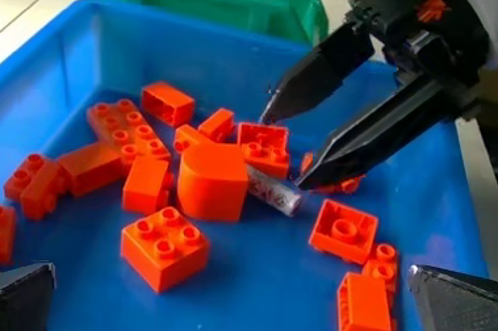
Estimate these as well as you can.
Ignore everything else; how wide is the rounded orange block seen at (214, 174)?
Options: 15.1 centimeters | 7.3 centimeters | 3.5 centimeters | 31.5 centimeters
3.5 centimeters
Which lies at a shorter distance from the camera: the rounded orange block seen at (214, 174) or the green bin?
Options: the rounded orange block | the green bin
the rounded orange block
